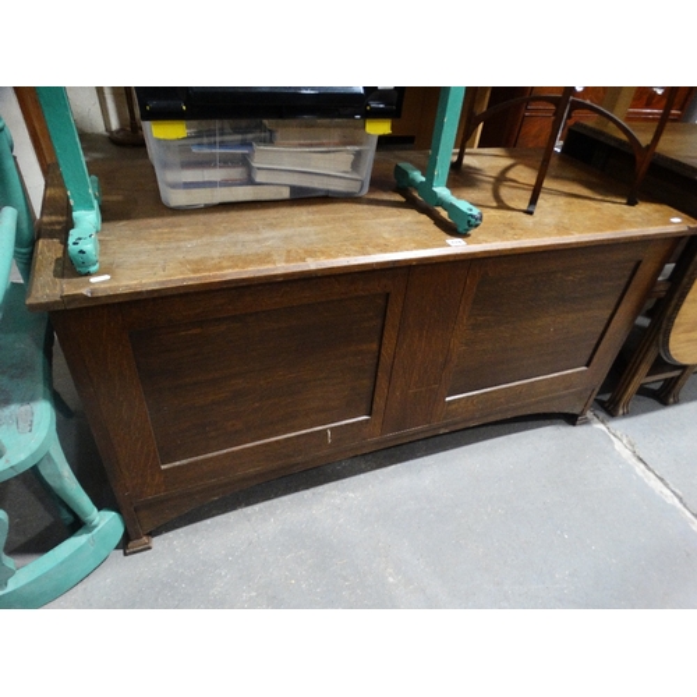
[request] How much more remote from the camera is the brown wooden leg near (633, 377) than the chair leg near (67, 484)? Roughly is fine. Spell it out.
[reply] Four hundred eighty-six millimetres.
[request] What is the true 3D distance from the teal painted wooden leg near (74, 180) to the chair leg near (67, 484)? Roughly is fine. Spell it out.
[reply] Five hundred millimetres.
[request] Checking: how far is the brown wooden leg near (633, 377) from the recessed panel near (259, 372)? Roughly is fine. Spell it out.
[reply] Nine hundred sixty-one millimetres.
[request] I'd like the distance from the camera to the teal painted wooden leg near (74, 180). Roughly is fine. Spell it out.
[reply] Nine hundred ninety-seven millimetres.
[request] What depth would a depth sensor at the camera report for the recessed panel near (259, 372)? Roughly is fine. Spell it out.
[reply] One thousand one hundred forty millimetres.
[request] depth of the surface at (190, 403) relative to the surface at (85, 273), how much more
Roughly is fine. Spell it out.
[reply] One hundred sixty-eight millimetres.
[request] Tell me the distance from the viewpoint to the clear plastic storage box. Roughly is fine. Spell it out.
[reply] One thousand one hundred thirty-eight millimetres.
[request] Checking: how far is the surface at (52, 237) from my camera right now? Roughly is fine. Spell it out.
[reply] One thousand thirty-three millimetres.
